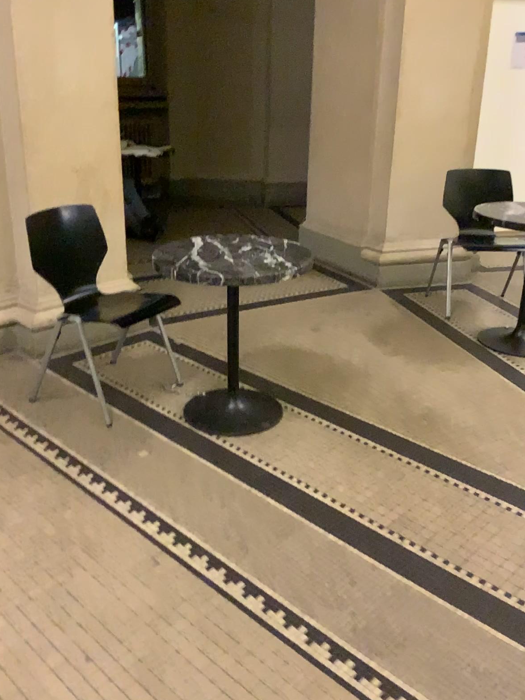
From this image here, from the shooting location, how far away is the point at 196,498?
2.50m

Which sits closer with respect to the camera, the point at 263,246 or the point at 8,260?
the point at 263,246

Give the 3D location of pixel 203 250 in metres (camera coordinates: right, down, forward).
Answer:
(-0.24, -0.40, 2.82)

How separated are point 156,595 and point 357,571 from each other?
0.60 meters

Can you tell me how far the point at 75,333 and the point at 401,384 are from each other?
5.50 ft

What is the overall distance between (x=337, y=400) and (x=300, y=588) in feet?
4.06

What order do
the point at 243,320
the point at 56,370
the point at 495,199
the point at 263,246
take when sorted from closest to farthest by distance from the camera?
the point at 263,246 < the point at 56,370 < the point at 243,320 < the point at 495,199

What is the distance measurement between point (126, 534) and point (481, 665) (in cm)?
111

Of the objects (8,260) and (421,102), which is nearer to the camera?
(8,260)

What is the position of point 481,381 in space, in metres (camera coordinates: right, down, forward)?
(1.04, 0.15, 3.42)

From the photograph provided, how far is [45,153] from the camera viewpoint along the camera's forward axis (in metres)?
3.44

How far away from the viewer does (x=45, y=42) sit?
325cm

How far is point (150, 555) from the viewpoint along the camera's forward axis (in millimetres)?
2219

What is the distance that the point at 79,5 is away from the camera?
3303 millimetres

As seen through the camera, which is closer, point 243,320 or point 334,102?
point 243,320

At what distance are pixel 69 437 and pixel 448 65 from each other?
135 inches

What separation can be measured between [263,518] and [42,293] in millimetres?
1941

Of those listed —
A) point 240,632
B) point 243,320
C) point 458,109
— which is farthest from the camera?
point 458,109

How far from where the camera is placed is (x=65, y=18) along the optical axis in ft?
10.8

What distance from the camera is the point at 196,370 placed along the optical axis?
3.45 metres

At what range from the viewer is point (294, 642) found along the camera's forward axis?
75.0 inches

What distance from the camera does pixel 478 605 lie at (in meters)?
2.05

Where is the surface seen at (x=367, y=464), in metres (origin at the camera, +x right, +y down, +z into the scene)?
(0.40, 0.43, 2.72)
